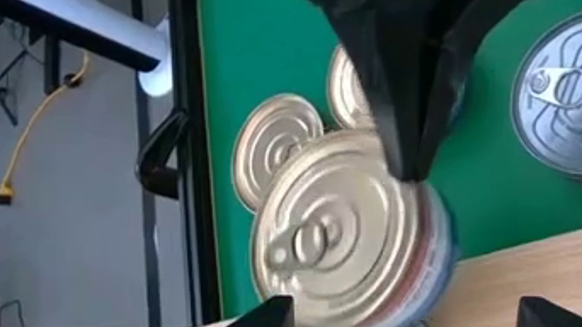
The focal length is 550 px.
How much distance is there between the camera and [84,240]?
2.32 metres

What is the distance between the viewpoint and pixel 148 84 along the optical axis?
217.3 centimetres

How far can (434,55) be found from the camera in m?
0.18

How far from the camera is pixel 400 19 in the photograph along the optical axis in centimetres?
17.1

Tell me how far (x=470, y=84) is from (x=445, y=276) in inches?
6.63

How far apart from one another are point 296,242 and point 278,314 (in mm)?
131

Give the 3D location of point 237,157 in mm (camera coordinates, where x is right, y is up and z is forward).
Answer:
(-37, 3, 409)

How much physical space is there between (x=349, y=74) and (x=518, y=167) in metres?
0.12

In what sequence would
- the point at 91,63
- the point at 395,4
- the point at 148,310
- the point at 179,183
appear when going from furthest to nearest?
the point at 91,63 → the point at 148,310 → the point at 179,183 → the point at 395,4

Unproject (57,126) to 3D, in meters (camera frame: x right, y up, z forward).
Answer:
(-1.046, 0.156, 2.670)

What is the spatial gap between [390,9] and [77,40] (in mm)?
1948

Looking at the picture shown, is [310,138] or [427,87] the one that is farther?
[310,138]

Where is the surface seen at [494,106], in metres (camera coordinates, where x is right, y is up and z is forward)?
(0.124, 0.035, 0.328)

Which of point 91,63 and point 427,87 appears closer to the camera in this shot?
point 427,87

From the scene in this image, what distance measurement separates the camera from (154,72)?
2151 mm

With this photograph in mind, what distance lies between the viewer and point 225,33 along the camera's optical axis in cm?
52.3

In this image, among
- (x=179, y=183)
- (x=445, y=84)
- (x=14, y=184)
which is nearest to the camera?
(x=445, y=84)

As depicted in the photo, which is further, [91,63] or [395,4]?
[91,63]

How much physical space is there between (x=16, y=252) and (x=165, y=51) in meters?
1.28

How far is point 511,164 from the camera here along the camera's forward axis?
0.31 metres

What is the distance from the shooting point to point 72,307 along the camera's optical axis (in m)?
2.28

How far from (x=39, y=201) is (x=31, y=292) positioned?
0.41 metres

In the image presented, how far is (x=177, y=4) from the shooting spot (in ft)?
1.85
